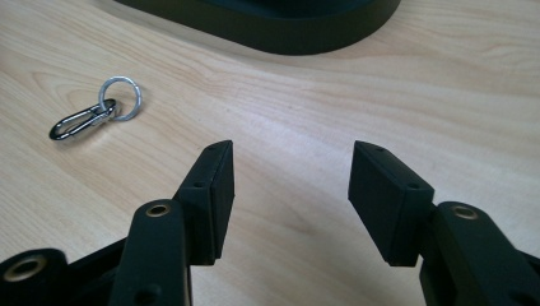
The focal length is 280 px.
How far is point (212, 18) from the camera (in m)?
0.194
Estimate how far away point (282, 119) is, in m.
0.172
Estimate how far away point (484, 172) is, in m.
0.142
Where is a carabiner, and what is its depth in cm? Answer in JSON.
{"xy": [82, 123], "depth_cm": 18.1}
